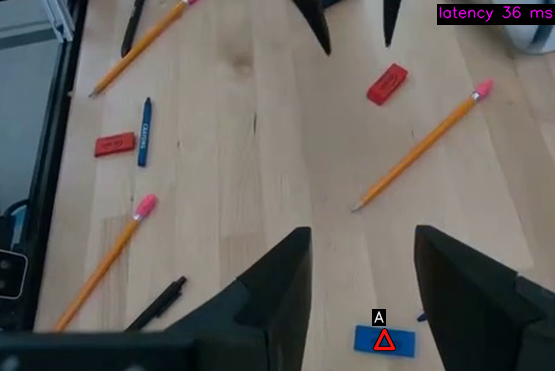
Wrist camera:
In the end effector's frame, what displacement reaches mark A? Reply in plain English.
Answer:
The move that takes the tool tip to mark A, in its own frame, is 3.5 cm to the right, 18.7 cm down and 16.4 cm forward.
